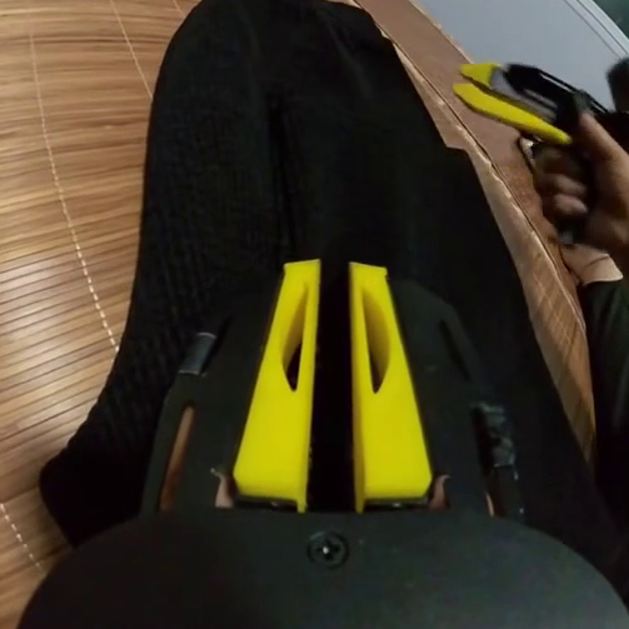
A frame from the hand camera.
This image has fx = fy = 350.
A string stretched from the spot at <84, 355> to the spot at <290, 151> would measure 171 mm.
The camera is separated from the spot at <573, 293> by 554 mm.
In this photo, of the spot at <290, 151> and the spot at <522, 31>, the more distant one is the spot at <522, 31>.
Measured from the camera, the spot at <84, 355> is 135 mm away.
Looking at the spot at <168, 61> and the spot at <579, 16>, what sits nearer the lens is the spot at <168, 61>.
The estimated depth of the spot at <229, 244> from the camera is 173 mm.
